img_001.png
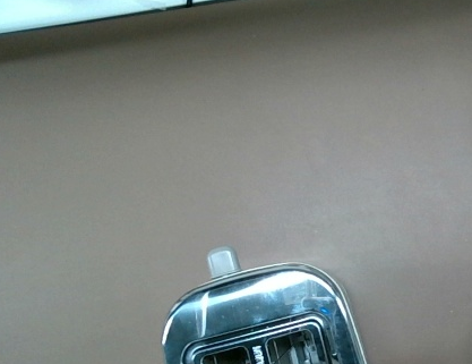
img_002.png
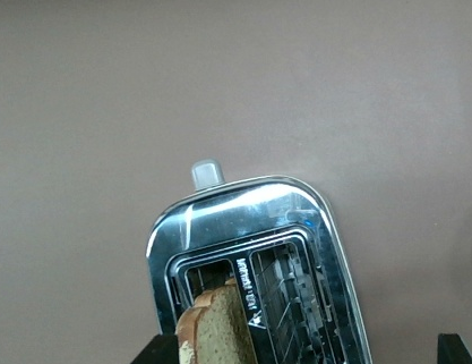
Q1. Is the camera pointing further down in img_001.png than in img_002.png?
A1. no

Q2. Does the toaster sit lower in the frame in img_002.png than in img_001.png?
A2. no

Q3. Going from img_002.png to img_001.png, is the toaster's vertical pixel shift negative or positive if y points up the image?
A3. negative

